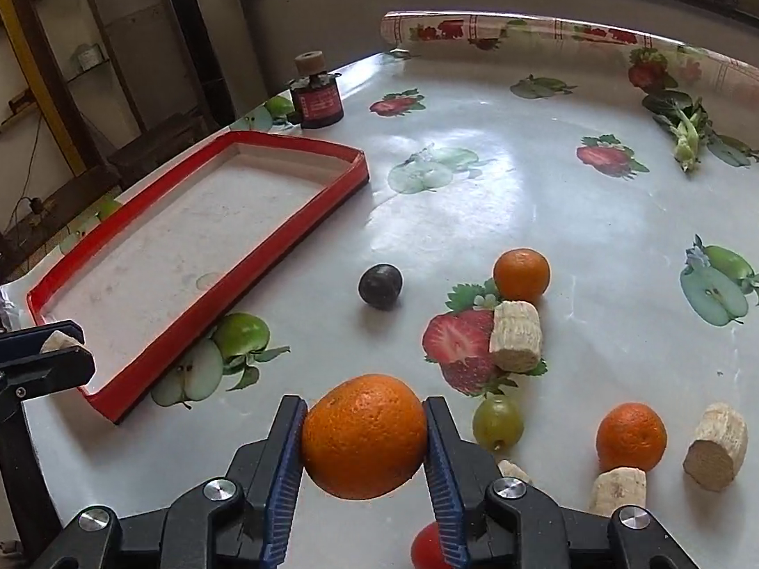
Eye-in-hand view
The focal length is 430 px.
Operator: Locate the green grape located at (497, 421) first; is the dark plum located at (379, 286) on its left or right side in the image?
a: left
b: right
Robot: a
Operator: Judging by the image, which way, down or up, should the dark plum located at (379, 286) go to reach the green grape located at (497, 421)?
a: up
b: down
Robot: b
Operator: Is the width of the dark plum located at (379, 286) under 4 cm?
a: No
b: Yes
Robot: b
